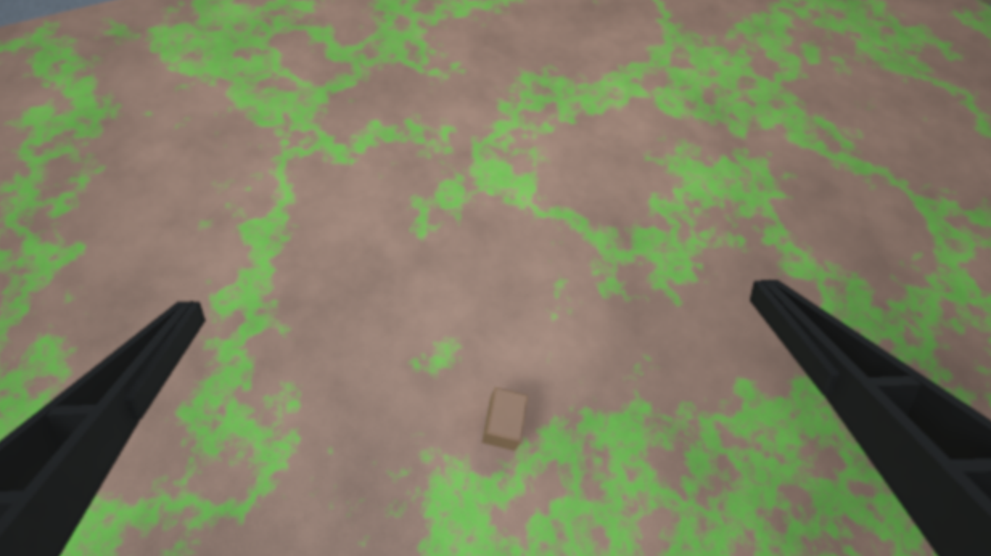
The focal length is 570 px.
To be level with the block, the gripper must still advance 5.0 in.
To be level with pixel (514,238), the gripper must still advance 10.0 in.
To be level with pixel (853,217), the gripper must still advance 11.7 in.
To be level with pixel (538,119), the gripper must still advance 14.2 in.
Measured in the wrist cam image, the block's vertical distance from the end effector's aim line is 6.5 in down.
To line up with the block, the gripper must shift right.
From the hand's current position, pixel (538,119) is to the right.
